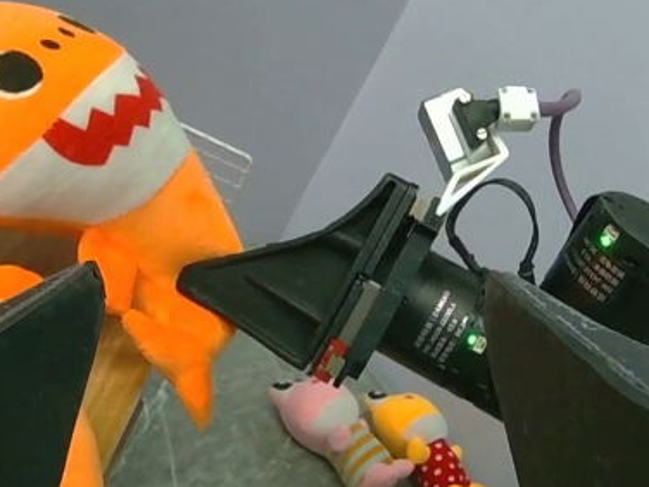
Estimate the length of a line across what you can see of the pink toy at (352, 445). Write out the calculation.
Real size ≈ 18.5 cm
Edge pixels: (289, 382), (393, 485)
Apparent size = √((393 − 289)² + (485 − 382)²) = 146 px
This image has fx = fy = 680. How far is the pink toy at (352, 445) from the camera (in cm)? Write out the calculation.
Depth = focal length × real size ÷ apparent size = 680 × 18.5 ÷ 146 = 86.2 cm
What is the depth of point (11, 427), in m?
0.106
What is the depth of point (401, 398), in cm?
95.8
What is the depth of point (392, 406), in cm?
94.7
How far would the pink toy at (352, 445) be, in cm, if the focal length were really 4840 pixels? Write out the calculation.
Depth = focal length × real size ÷ apparent size = 4840 × 18.5 ÷ 146 = 613.3 cm
